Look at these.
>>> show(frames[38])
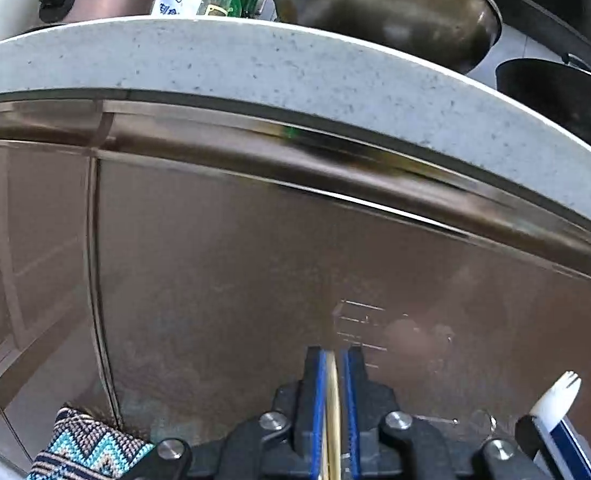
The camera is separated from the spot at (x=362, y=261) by 17.8 centimeters.
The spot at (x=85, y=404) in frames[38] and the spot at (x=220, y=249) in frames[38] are 23.8 centimeters apart.
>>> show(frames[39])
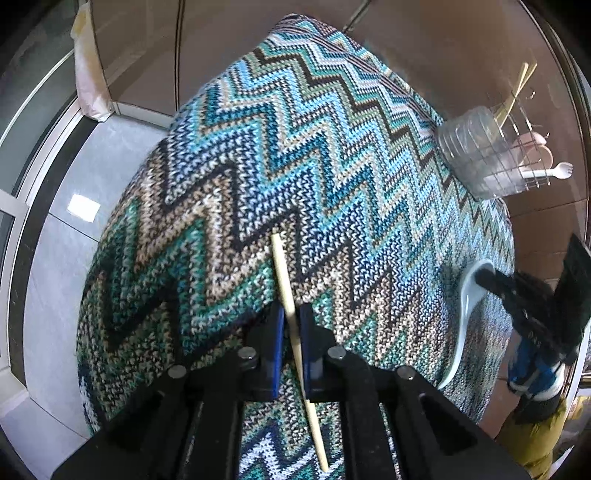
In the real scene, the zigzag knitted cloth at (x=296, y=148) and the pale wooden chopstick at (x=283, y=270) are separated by 7.7 centimeters, point to point.
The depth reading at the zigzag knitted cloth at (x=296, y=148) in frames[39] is 13.5 centimeters.
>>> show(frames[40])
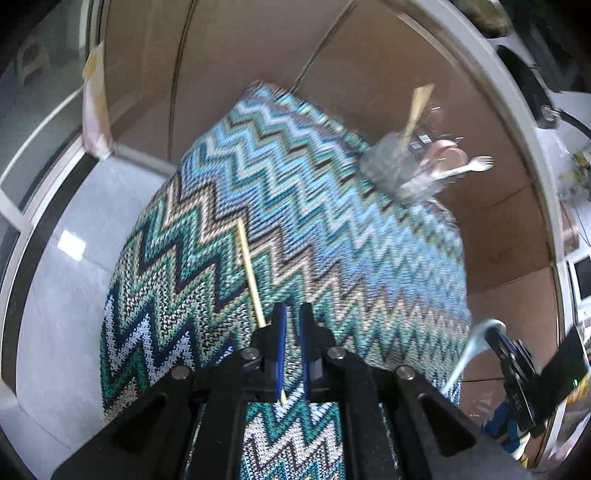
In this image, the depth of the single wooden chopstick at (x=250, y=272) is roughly 21.5 centimeters.
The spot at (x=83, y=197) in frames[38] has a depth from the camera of 18.1 centimeters.
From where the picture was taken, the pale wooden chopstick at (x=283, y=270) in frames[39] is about 11.9 centimeters away.
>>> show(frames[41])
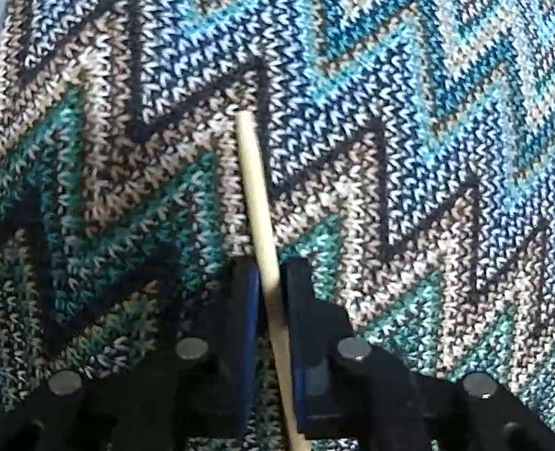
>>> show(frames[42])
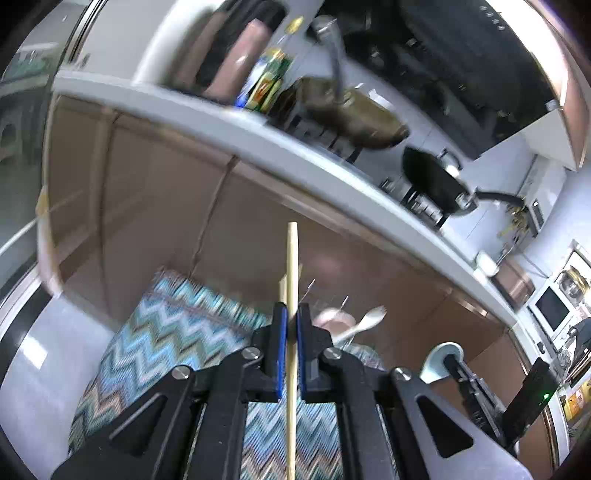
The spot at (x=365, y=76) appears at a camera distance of 65.2 centimeters.
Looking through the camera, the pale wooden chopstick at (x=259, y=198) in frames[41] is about 11.5 centimeters away.
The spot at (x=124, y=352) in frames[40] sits 13.9 centimeters from the camera.
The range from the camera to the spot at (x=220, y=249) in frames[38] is 18.3 centimeters.
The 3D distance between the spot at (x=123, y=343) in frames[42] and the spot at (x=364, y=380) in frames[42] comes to 37.5 centimeters.
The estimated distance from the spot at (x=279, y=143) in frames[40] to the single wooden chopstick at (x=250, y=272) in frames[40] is 19.0 centimeters.
